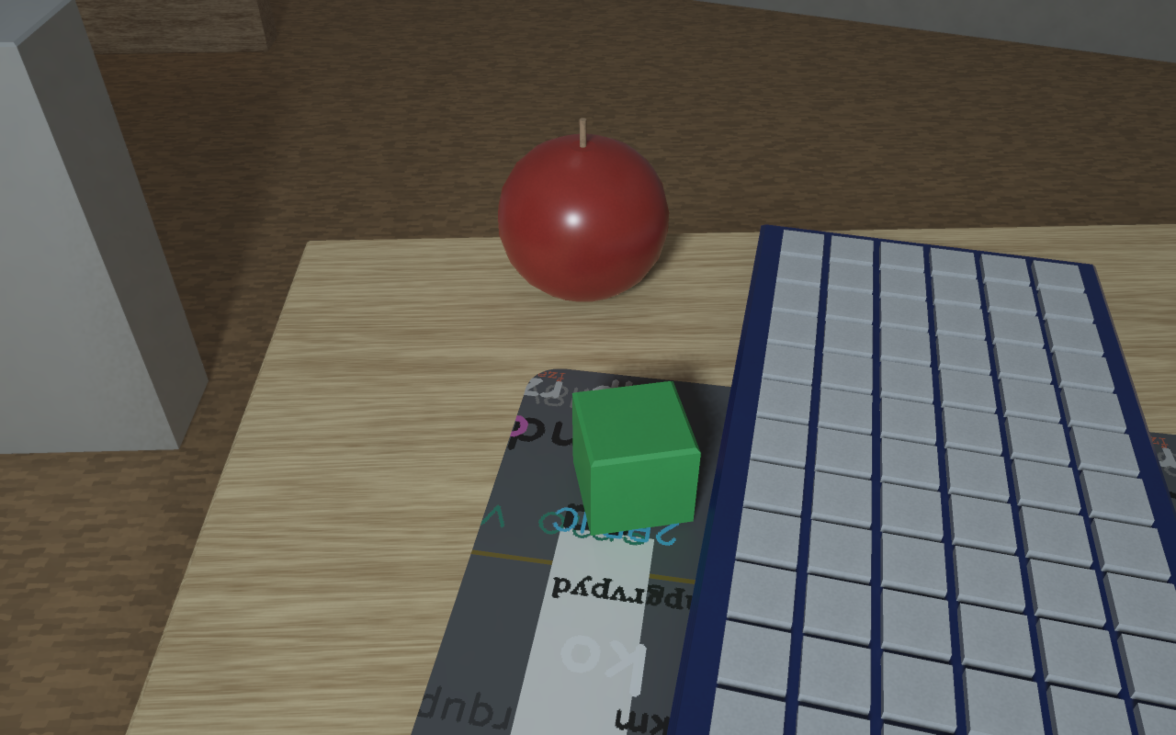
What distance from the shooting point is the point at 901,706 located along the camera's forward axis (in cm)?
21.1

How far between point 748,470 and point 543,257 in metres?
0.11

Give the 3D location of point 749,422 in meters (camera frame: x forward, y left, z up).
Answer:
(0.288, -0.051, -0.017)

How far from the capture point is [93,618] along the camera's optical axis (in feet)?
4.03

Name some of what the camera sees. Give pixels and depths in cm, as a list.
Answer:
- cube (634,457): 25.3 cm

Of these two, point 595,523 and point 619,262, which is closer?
point 595,523

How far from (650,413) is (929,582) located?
0.09 metres

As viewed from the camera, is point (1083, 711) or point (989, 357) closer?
point (1083, 711)

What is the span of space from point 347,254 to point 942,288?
239mm

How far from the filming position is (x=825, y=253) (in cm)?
36.3

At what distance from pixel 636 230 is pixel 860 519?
13.1cm

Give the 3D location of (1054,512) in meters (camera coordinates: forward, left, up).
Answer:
(0.256, -0.130, -0.040)

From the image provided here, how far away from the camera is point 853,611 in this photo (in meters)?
0.23

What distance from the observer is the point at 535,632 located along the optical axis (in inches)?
9.67

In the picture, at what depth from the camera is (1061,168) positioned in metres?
2.20

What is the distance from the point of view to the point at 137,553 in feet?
4.30

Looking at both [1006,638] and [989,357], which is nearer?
[1006,638]

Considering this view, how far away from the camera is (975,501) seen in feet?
0.85
